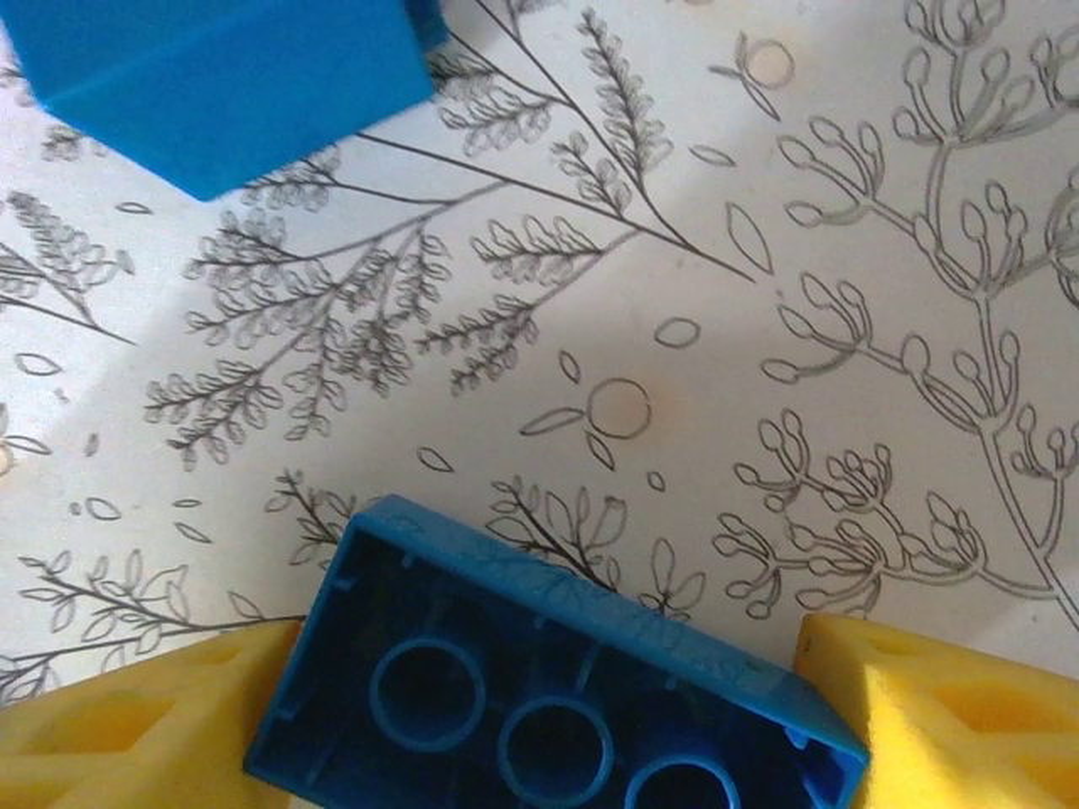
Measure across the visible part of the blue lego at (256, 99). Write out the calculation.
Real size ~ 4.6 cm
Opposite edges: (37, 99), (427, 99)
Size in the image = 427 - 37 = 390 px
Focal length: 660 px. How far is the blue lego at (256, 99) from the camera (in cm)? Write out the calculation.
Depth = focal length * real size / size in the image = 660 * 4.6 / 390 = 7.8 cm
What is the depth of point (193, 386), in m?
0.097
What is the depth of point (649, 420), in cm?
9.6
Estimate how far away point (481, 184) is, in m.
0.096
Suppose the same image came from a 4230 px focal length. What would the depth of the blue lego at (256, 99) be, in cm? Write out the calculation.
Depth = focal length * real size / size in the image = 4230 * 4.6 / 390 = 49.9 cm
